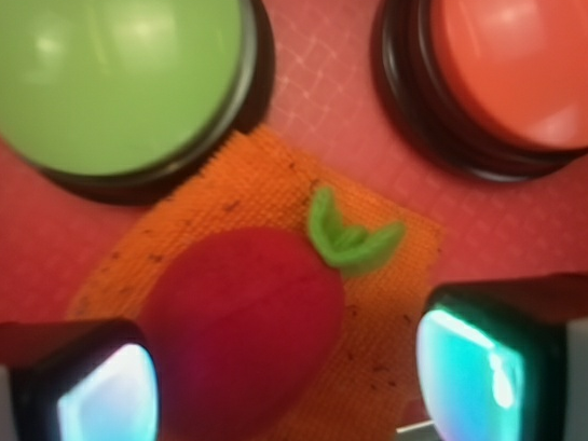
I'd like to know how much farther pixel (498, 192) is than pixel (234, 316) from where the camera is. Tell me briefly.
5.4 centimeters more distance.
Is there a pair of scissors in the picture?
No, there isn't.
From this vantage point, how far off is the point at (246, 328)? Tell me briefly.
7.1 centimeters, roughly.
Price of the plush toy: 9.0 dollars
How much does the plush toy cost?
9.0 dollars
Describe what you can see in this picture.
A red toy fruit or vegetable with a green top lies on an orange cloth on a red surface, with round push buttons behind it and gripper fingers at the lower edges.
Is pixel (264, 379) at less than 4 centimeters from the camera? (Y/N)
N
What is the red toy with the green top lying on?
It is lying on an orange cloth.
